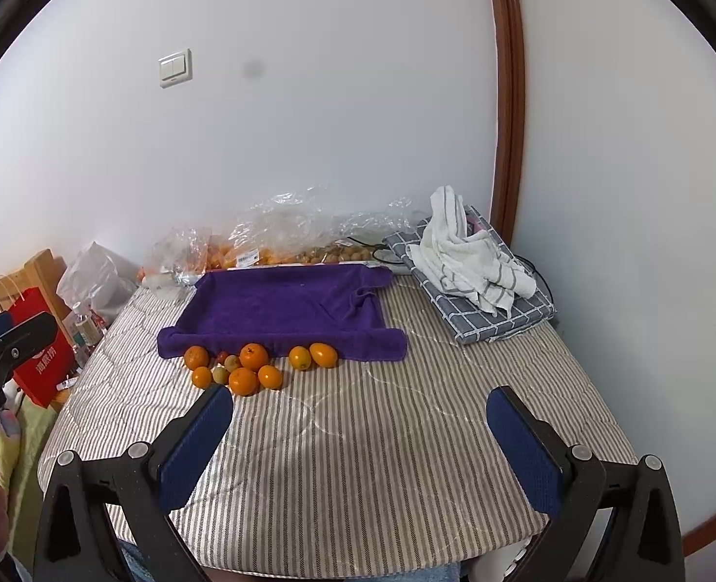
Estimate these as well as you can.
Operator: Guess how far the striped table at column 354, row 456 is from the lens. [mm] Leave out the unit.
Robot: 301
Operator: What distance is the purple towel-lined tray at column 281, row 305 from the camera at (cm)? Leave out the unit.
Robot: 53.9
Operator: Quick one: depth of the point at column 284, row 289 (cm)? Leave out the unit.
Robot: 58.1
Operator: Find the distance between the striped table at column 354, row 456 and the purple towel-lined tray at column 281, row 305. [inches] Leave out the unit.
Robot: 12.5
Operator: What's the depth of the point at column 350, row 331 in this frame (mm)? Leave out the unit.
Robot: 427
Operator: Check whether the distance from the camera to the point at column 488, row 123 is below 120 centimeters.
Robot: yes
